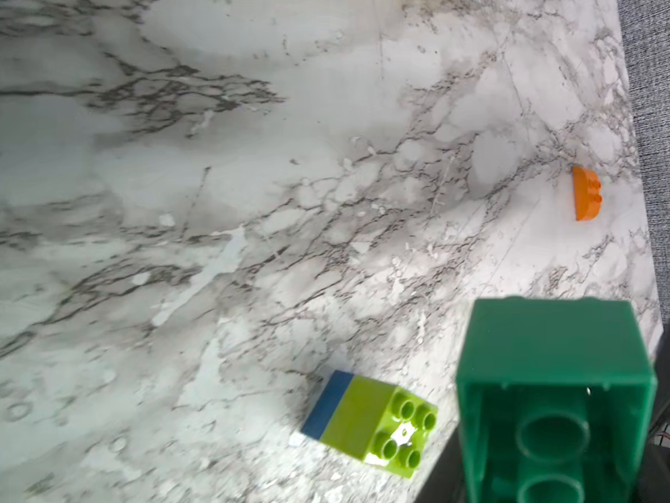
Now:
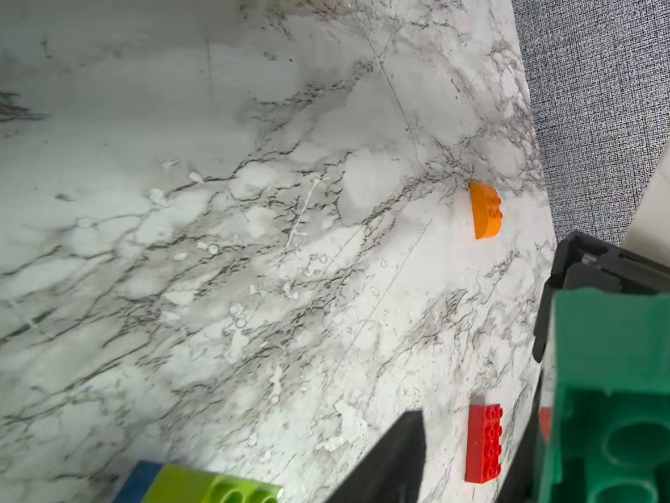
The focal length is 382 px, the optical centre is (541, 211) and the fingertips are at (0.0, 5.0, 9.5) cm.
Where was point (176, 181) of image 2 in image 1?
[359, 153]
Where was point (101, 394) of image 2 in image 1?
[313, 314]
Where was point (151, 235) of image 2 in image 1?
[343, 194]
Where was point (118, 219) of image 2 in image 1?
[325, 180]
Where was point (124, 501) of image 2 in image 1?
[327, 397]
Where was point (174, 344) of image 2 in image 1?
[356, 283]
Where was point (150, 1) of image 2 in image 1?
[345, 6]
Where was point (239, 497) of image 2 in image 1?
[412, 406]
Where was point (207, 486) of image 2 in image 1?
[390, 393]
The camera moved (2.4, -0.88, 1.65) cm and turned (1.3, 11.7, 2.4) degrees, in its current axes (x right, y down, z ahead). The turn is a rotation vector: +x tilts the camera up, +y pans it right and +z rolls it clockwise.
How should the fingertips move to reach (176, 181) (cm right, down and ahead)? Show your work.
Match in image 1: (359, 153)
Lens distortion: small
Without the rotation = (359, 153) rotated by (-1.3, -11.7, -2.4) degrees = (250, 165)
Shift in x = 250 - 176 = 74 px
Pixels from centre = 250 - 541 = -291 px
Depth = (focal length * move right - pixels from centre * move ahead) / shift = (382 * 2.4 - (-291) * 1.65) / 74 = (916.8 - (-480.15)) / 74 = 1396.95 / 74 = 18.9 cm
Right of the camera ~ -18.2 cm
Down from the camera ~ -1.4 cm
From the fingertips = (right, down, depth) - fingertips = (-18.2, -1.4, 18.9) - (0.0, 5.0, 9.5) = (-18.2, -6.4, 9.4) cm
Between the fingers? no
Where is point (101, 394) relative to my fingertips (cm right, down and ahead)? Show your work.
Match in image 1: (313, 314)
Lens distortion: small
Without the rotation = (313, 314) rotated by (-1.3, -11.7, -2.4) degrees = (194, 354)
Shift in x = 194 - 101 = 93 px
Pixels from centre = 194 - 541 = -347 px
Depth = (focal length * move right - pixels from centre * move ahead) / shift = (382 * 2.4 - (-347) * 1.65) / 93 = (916.8 - (-572.55)) / 93 = 1489.35 / 93 = 16.0 cm
Right of the camera ~ -18.6 cm
Down from the camera ~ 7.2 cm
From the fingertips = (right, down, depth) - fingertips = (-18.6, 7.2, 16.0) - (0.0, 5.0, 9.5) = (-18.6, 2.2, 6.5) cm
Between the fingers? no
